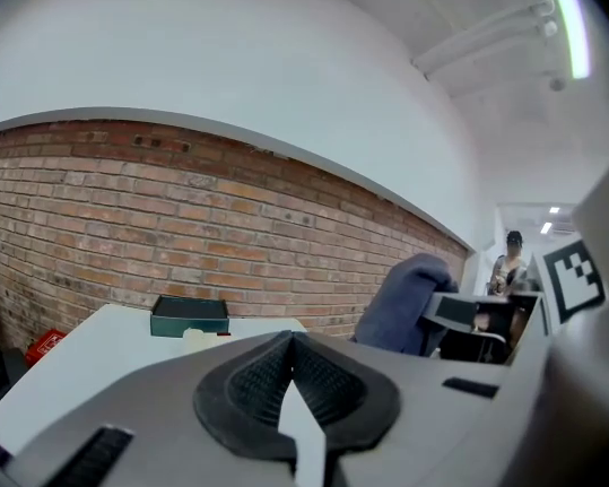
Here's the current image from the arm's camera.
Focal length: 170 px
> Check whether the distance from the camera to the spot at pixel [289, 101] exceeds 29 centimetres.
yep
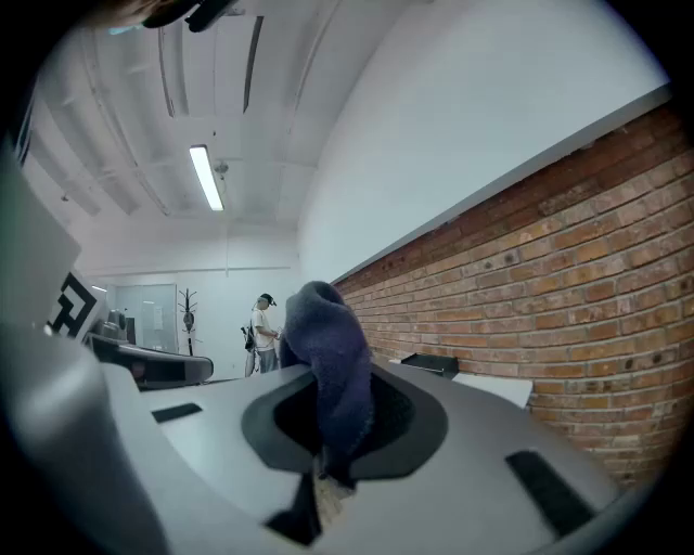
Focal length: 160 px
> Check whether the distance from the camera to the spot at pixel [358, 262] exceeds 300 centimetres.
nope
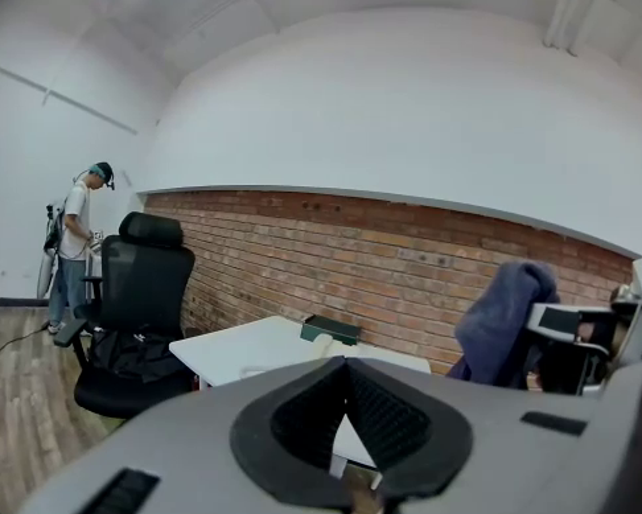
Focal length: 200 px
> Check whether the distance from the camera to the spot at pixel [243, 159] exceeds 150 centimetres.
nope
